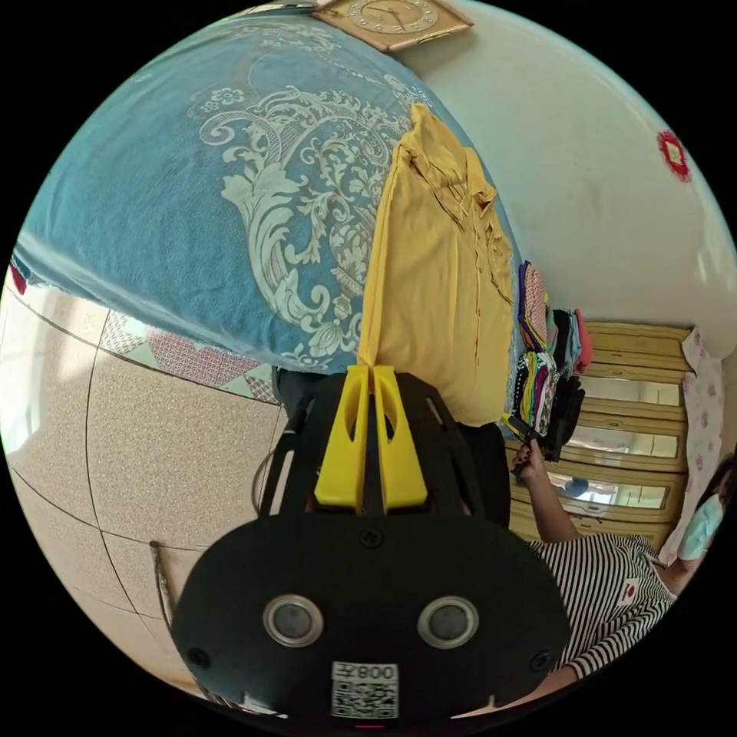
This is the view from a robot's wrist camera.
[request] Tell me how far into the scene the surface at (289, 230) sits, measured from the camera. In cm, please.
[reply] 19.7 cm.
[request] Which is nearer to us in this shot, the surface at (325, 236) or the surface at (546, 317)?
[reply] The surface at (325, 236).
[request] From this vantage point, how far off is the surface at (191, 318) (cm)?
[reply] 18.1 cm.
[request] what is distance of the surface at (405, 278) to the camera
In cm, please.
[reply] 34.4 cm.
